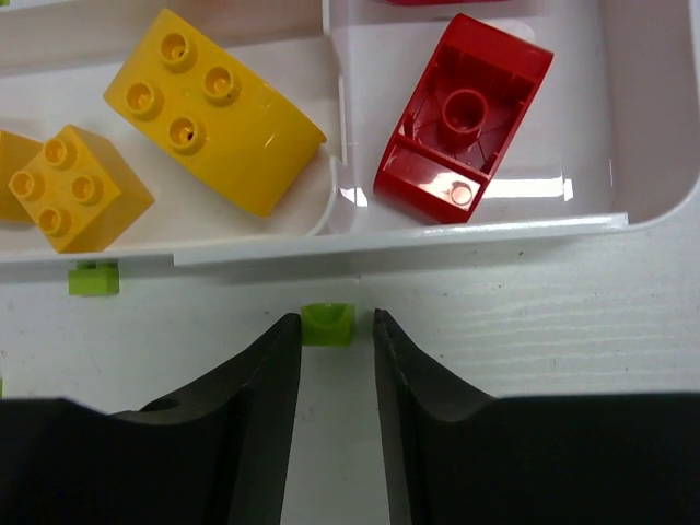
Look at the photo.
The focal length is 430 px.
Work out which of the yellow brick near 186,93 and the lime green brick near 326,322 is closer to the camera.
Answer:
The yellow brick, I think.
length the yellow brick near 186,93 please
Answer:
Maybe 0.06 m.
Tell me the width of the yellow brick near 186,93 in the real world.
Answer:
Probably around 0.03 m.
